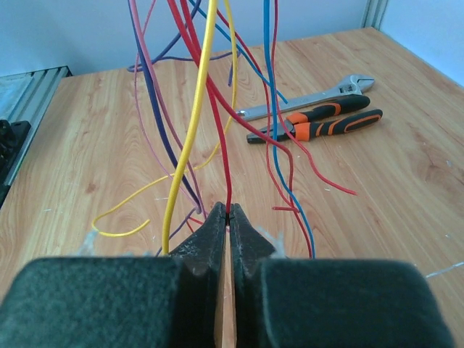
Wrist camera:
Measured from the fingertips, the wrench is 0.41 m away.
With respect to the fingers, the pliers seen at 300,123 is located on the right.
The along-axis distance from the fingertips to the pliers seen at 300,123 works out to 0.23 m.
